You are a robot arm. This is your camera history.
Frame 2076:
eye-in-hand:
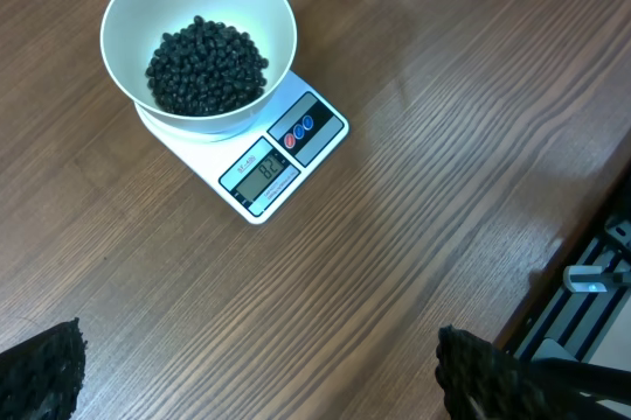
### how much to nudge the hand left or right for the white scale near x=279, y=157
About 0.4 inches right.

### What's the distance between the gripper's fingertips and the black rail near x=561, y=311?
16.5 inches, roughly.

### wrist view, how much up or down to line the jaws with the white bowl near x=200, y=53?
1.9 inches up in the tool frame.

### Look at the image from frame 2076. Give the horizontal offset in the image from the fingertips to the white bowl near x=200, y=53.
Just about 2.7 inches left.

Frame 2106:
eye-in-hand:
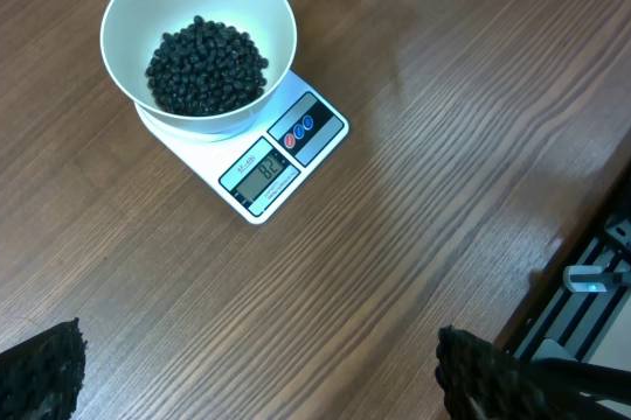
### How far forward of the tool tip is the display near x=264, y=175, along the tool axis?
Something like 11.3 inches.

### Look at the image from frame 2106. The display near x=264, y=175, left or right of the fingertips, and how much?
0.2 inches left.

